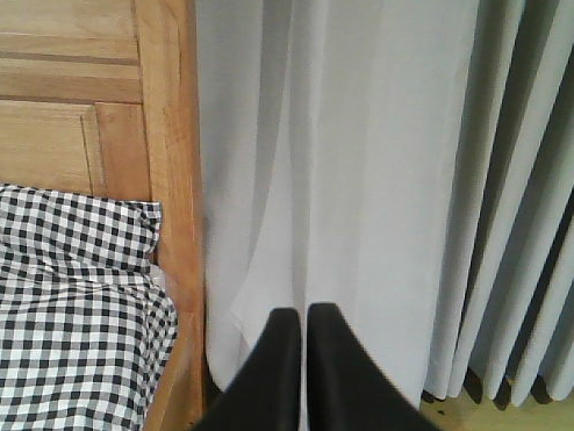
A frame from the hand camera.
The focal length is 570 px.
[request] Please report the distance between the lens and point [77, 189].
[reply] The depth at point [77, 189] is 0.846 m.
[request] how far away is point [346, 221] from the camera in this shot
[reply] From where the picture was taken, point [346, 221] is about 0.934 m away.
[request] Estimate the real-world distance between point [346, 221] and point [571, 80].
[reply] The straight-line distance between point [346, 221] and point [571, 80] is 0.453 m.
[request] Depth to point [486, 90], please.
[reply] The depth at point [486, 90] is 0.935 m.
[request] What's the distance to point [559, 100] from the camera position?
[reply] The z-distance from the camera to point [559, 100] is 0.993 m.
